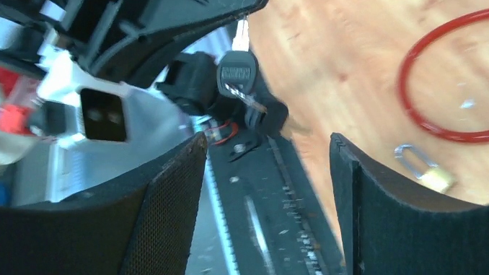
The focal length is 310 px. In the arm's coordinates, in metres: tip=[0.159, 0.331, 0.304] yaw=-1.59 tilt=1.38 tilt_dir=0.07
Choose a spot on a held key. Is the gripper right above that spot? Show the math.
Held key: at (236, 75)
Spot straight below the gripper: (380, 216)
Gap right in the picture ≈ -0.025 m
Gap up in the picture ≈ 0.046 m
Picture right, in the arm's axes = (cos(yaw), sin(yaw)) = (cos(-1.59), sin(-1.59)) = (-0.019, -1.000)
Picture up, in the arm's axes = (-sin(yaw), cos(yaw)) = (1.000, -0.019)
Move = gap right × picture right + gap up × picture up = -0.025 × (-0.019, -1.000) + 0.046 × (1.000, -0.019) = (0.046, 0.024) m
Target = tip + move = (0.159, 0.331) + (0.046, 0.024) = (0.205, 0.355) m
Length of the move = √(0.046² + 0.024²) = 0.052 m
Lined up (within 0.02 m)? 0.052 ≥ 0.02, so no
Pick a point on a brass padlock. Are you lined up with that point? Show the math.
Brass padlock: at (425, 170)
Spot straight below the gripper: (380, 216)
Gap right in the picture ≈ 0.061 m
Gap up in the picture ≈ 0.048 m
Picture right, in the arm's axes = (cos(yaw), sin(yaw)) = (cos(-1.59), sin(-1.59)) = (-0.019, -1.000)
Picture up, in the arm's axes = (-sin(yaw), cos(yaw)) = (1.000, -0.019)
Move = gap right × picture right + gap up × picture up = 0.061 × (-0.019, -1.000) + 0.048 × (1.000, -0.019) = (0.047, -0.062) m
Target = tip + move = (0.159, 0.331) + (0.047, -0.062) = (0.206, 0.269) m
Length of the move = √(0.047² + (-0.062)²) = 0.078 m
Lined up (within 0.02 m)? 0.078 ≥ 0.02, so no
